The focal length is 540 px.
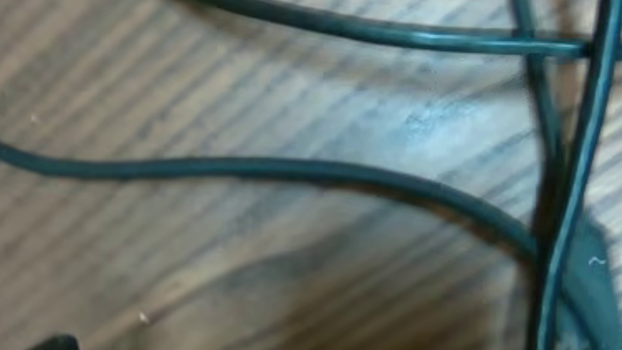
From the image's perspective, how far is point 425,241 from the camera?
121 millimetres

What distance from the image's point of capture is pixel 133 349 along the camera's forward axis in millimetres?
129

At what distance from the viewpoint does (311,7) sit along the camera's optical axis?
5.18 inches

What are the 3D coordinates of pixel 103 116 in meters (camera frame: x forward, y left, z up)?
(0.137, 0.052, 0.015)

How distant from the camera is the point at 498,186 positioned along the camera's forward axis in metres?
0.119

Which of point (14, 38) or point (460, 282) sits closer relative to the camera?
point (460, 282)

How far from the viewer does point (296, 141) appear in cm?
12.8

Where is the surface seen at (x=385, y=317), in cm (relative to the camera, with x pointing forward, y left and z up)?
(12.0, -1.7, -3.2)

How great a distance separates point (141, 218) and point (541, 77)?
0.100 metres

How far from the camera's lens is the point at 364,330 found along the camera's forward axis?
121mm

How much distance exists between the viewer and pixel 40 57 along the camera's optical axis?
0.142 meters

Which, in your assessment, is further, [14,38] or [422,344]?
[14,38]

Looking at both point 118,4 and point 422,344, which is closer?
point 422,344

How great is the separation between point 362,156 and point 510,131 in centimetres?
3.4

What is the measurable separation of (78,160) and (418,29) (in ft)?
0.293

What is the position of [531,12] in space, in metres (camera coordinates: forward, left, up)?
(0.122, -0.051, 0.037)

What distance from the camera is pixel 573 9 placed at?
0.121 metres

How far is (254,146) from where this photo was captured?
130 millimetres

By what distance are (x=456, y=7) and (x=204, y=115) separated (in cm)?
6.5

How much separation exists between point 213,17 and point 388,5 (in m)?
0.044
